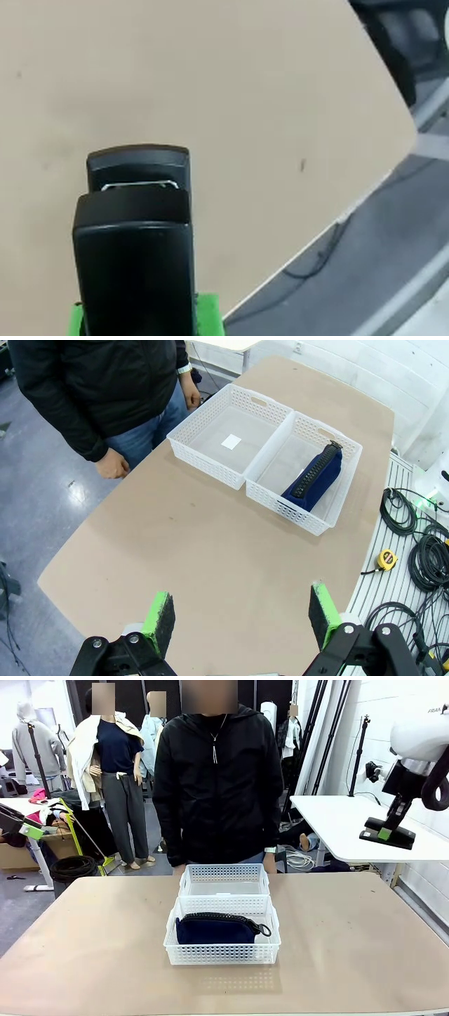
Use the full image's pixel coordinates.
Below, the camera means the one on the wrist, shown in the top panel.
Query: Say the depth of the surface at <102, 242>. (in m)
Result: The estimated depth of the surface at <102, 242> from the camera is 0.106 metres.
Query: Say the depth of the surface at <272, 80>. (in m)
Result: The estimated depth of the surface at <272, 80> from the camera is 0.470 metres.
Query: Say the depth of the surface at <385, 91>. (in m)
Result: The estimated depth of the surface at <385, 91> from the camera is 0.517 metres.
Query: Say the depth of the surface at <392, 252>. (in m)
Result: The estimated depth of the surface at <392, 252> from the camera is 1.667 metres.
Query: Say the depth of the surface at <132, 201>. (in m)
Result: The estimated depth of the surface at <132, 201> from the camera is 0.113 metres.
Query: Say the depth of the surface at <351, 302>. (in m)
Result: The estimated depth of the surface at <351, 302> from the camera is 1.630 metres.
